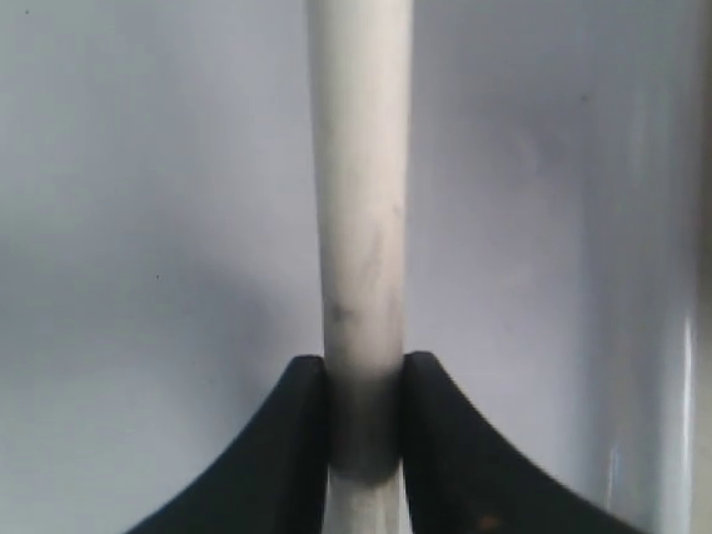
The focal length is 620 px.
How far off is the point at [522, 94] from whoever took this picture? I'd estimate 138 millimeters.
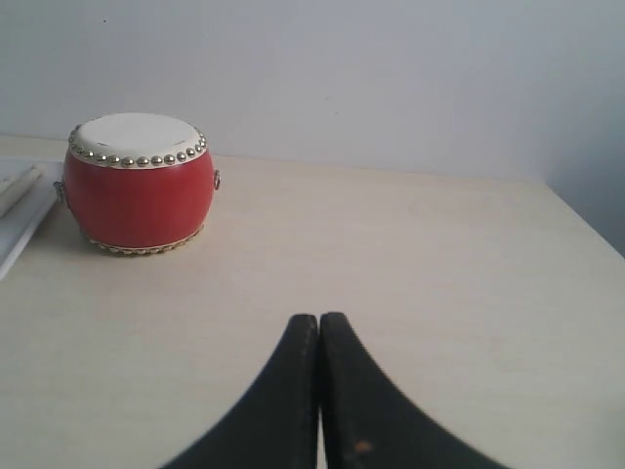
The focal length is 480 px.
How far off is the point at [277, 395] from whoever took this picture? I'd estimate 81 millimeters.
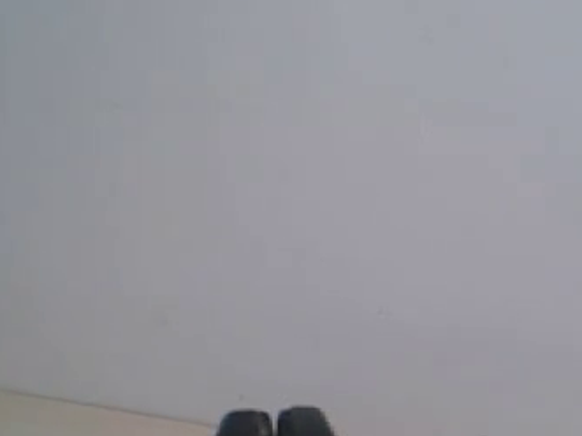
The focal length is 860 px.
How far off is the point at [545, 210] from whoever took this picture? I'd estimate 691 millimeters.
